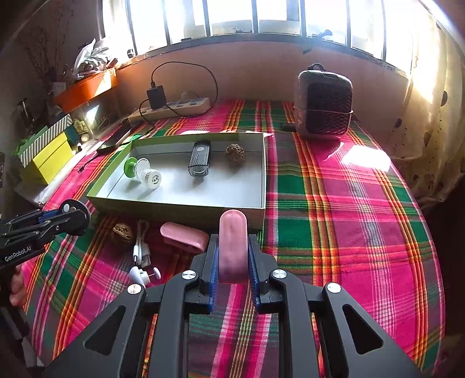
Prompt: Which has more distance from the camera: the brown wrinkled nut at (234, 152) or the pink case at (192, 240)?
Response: the brown wrinkled nut

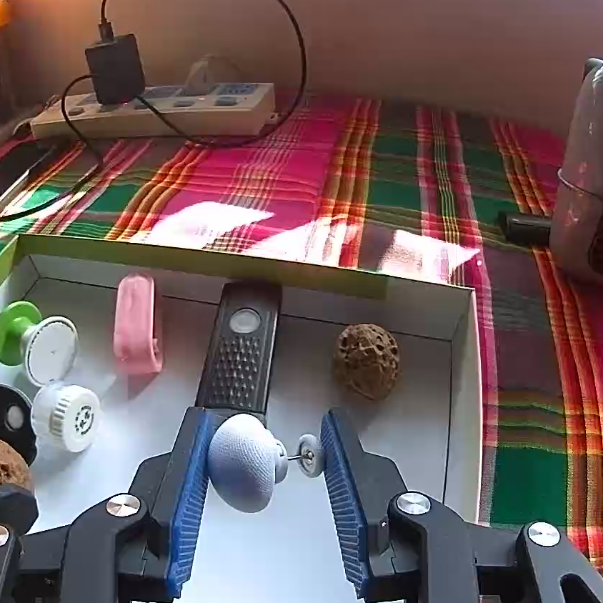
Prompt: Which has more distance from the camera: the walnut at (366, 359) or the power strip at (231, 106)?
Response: the power strip

